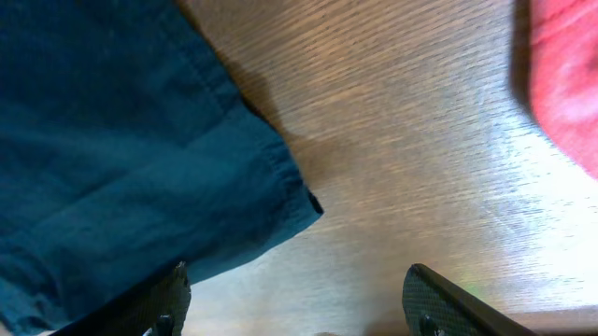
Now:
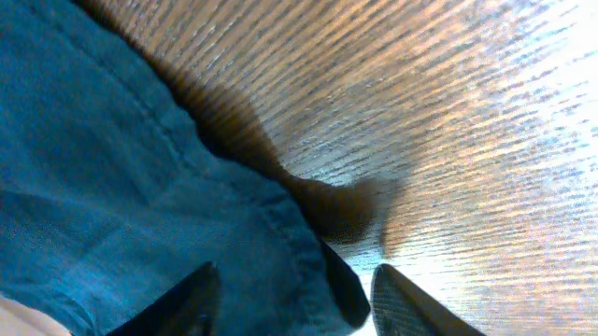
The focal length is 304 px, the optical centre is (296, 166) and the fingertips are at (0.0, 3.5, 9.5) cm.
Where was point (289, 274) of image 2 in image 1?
[277, 193]
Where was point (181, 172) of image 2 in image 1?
[221, 122]
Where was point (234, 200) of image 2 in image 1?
[247, 145]
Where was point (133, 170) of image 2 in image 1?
[178, 121]
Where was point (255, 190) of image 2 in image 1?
[264, 138]
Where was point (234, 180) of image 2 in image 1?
[253, 130]
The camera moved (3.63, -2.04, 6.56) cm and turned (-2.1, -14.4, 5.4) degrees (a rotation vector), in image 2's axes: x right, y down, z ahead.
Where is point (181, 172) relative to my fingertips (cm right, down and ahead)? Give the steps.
In image 1: (221, 122)
Lens distortion: small
Without the rotation = (221, 122) rotated by (2.1, 14.4, -5.4) degrees = (294, 116)
Shift in x = 294 - 181 = 113 px
Pixels from centre = 294 - 296 = -2 px
Depth = (focal length · move right - pixels from centre · move ahead) / shift = (304 · 3.63 - (-2) · 6.56) / 113 = (1103.52 - (-13.12)) / 113 = 1116.64 / 113 = 9.9 cm
Right of the camera = (x - centre x) · depth / focal length = (181 - 296) · 9.9 / 304 = -3.7 cm
Down from the camera = (y - centre y) · depth / focal length = (172 - 166) · 9.9 / 304 = 0.2 cm
Offset = (right, down, depth) - fingertips = (-3.7, 0.2, 9.9) - (0.0, 3.5, 9.5) = (-3.7, -3.3, 0.4) cm
Would the fingertips close on that exact spot? no
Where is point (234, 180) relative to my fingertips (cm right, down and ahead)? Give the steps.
In image 1: (253, 130)
Lens distortion: small
Without the rotation = (253, 130) rotated by (2.1, 14.4, -5.4) degrees = (326, 119)
Shift in x = 326 - 234 = 92 px
Pixels from centre = 326 - 296 = 30 px
Depth = (focal length · move right - pixels from centre · move ahead) / shift = (304 · 3.63 - 30 · 6.56) / 92 = (1103.52 - 196.8) / 92 = 906.72 / 92 = 9.9 cm
Right of the camera = (x - centre x) · depth / focal length = (234 - 296) · 9.9 / 304 = -2.0 cm
Down from the camera = (y - centre y) · depth / focal length = (180 - 166) · 9.9 / 304 = 0.5 cm
Offset = (right, down, depth) - fingertips = (-2.0, 0.5, 9.9) - (0.0, 3.5, 9.5) = (-2.0, -3.0, 0.4) cm
Would the fingertips close on that exact spot? no
